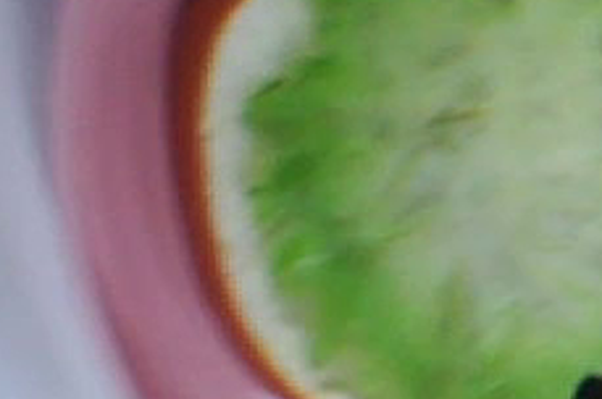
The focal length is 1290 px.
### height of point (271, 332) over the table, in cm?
2.5 centimetres.

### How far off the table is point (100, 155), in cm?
1.5 centimetres.

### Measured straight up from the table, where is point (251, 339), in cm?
2.3 centimetres.

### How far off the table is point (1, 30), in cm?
0.0 centimetres.

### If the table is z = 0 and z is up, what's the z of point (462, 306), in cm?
2.9 centimetres.

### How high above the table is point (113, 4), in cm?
1.5 centimetres.

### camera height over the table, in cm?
24.9 centimetres.

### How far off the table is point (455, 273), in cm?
2.9 centimetres.

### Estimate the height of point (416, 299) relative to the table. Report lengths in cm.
2.9 centimetres.

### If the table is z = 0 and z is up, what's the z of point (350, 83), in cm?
2.7 centimetres.

